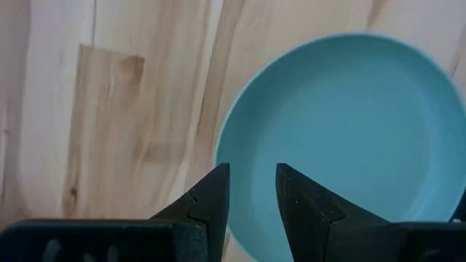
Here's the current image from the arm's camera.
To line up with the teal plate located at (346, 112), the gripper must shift right.
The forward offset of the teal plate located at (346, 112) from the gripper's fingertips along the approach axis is 3.0 inches.
